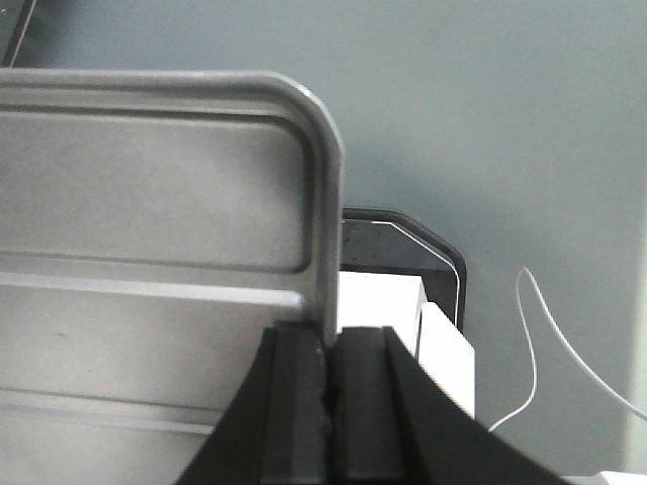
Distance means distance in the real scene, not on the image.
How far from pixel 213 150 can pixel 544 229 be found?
35.23 inches

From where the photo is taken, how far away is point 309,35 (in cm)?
125.9

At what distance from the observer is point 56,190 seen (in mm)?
126

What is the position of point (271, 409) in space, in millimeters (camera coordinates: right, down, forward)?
(-9, 31, 86)

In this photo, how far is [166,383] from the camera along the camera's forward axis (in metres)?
0.140

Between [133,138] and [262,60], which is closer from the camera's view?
[133,138]

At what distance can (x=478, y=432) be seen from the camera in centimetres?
7.6

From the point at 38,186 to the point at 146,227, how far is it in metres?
0.029

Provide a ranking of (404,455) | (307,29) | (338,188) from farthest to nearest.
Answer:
1. (307,29)
2. (338,188)
3. (404,455)

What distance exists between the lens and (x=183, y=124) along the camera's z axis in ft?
0.387

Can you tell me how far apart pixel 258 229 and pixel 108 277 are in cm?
4.3

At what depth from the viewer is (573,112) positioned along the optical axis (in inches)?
35.19

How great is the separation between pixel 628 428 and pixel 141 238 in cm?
136.7

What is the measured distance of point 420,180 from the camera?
37.30 inches

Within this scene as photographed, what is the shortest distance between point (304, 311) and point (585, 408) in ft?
3.695

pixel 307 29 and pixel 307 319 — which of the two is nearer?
pixel 307 319

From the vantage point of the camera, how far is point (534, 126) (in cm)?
88.1

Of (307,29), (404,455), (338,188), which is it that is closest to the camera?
(404,455)

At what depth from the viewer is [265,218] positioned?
0.121 meters

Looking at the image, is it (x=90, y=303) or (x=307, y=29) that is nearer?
(x=90, y=303)

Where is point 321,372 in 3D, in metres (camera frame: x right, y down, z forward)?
(0.000, 0.029, 0.099)

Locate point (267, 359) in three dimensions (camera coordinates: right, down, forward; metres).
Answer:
(-0.011, 0.027, 0.103)

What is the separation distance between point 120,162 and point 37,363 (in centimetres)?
6.8
